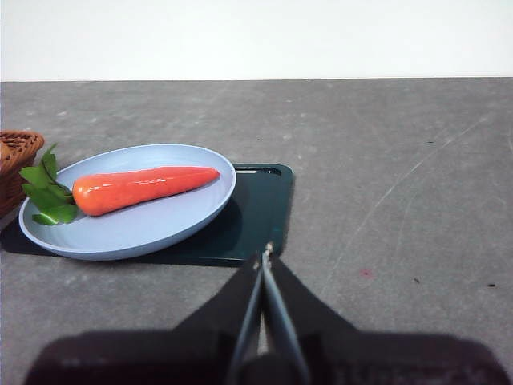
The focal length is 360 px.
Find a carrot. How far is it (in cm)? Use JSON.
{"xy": [100, 194], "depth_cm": 33.6}
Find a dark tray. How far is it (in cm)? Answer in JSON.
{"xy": [253, 218], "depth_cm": 34.8}
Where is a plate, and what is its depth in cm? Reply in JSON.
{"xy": [141, 228], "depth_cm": 33.5}
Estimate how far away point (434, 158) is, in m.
0.434
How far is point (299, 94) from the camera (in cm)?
66.5
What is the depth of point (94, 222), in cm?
34.6
